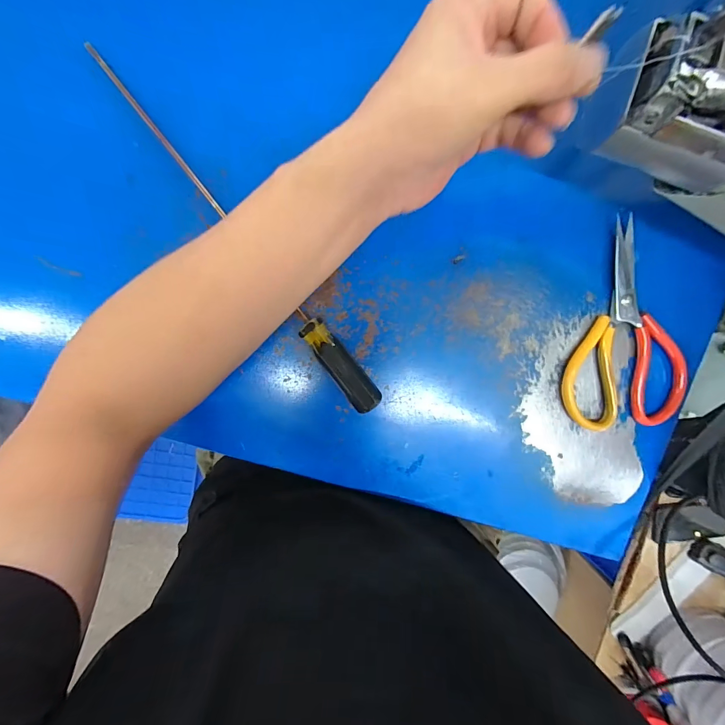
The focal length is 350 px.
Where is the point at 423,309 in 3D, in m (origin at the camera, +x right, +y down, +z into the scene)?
(0.056, -0.049, 0.324)

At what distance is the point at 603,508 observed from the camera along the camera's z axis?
0.358 metres

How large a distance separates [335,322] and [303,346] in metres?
0.037

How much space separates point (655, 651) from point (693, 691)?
0.066m

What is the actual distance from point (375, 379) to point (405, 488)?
4.45 inches

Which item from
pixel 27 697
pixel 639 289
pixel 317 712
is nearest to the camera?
pixel 27 697

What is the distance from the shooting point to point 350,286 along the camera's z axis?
12.58 inches

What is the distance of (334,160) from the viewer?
0.180 meters

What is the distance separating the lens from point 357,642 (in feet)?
0.669

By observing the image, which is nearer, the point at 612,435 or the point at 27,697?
the point at 27,697

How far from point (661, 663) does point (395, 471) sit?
79.8 centimetres

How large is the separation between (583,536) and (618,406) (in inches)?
5.34

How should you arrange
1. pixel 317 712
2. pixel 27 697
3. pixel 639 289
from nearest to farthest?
pixel 27 697 < pixel 317 712 < pixel 639 289

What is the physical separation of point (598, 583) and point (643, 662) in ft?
0.533

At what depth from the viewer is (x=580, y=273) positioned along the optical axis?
1.087ft

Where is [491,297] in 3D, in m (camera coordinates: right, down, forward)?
(0.121, -0.061, 0.330)

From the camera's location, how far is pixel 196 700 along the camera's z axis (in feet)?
0.498

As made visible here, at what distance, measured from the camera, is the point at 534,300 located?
1.091 ft

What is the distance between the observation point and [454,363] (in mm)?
334

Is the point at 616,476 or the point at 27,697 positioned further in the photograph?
the point at 616,476

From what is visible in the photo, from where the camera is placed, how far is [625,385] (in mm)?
343

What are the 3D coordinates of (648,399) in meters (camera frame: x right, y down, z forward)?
(0.280, 0.036, 0.344)

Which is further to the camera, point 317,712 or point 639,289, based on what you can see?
point 639,289
